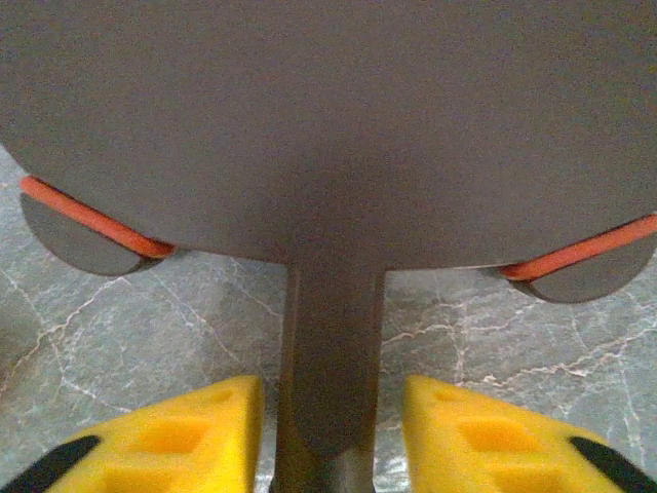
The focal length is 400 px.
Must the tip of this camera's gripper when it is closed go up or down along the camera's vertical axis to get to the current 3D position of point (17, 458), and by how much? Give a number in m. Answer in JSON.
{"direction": "down", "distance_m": 0.019}

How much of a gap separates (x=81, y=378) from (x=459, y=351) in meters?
0.093

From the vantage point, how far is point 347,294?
76 mm

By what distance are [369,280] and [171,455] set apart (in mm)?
43

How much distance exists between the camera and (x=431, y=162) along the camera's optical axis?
0.232ft

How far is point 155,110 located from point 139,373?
0.211 ft

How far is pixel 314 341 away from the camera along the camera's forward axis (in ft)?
0.250

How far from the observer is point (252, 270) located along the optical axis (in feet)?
0.313

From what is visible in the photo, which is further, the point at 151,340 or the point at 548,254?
the point at 151,340

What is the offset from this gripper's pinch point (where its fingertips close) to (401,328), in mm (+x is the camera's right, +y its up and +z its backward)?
(16, 15, -3)

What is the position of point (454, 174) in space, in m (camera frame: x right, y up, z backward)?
(0.021, 0.012, -0.071)

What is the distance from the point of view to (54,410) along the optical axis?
0.325 feet

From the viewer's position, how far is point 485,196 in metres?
0.071

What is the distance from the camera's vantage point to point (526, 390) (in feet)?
0.321

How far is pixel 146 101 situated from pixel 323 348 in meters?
0.055

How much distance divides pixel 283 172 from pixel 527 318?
68 millimetres

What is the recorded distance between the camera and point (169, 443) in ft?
0.240

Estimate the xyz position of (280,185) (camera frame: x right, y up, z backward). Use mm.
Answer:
(-9, 10, -72)

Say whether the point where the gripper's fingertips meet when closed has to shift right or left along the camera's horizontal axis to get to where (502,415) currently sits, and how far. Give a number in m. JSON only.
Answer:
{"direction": "right", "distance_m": 0.030}

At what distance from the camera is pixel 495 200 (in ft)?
0.233

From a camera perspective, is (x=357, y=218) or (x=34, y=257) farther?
(x=34, y=257)

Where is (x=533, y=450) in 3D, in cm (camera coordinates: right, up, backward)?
(3.2, -3.3, -6.3)

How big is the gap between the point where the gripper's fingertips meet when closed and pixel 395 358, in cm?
1.7

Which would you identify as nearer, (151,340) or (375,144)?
(375,144)
